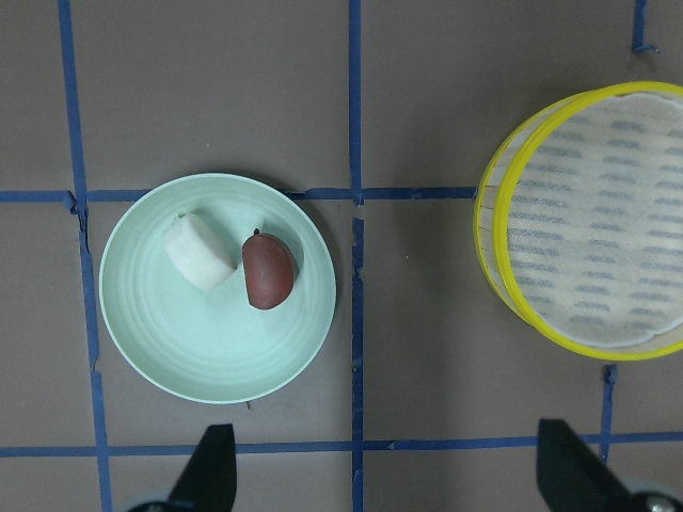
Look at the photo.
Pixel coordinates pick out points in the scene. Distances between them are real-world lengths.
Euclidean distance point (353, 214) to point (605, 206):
8 inches.
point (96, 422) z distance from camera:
19 inches.
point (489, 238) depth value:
16 inches.
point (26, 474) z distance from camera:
19 inches.
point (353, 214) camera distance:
18 inches.
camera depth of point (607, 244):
17 inches.
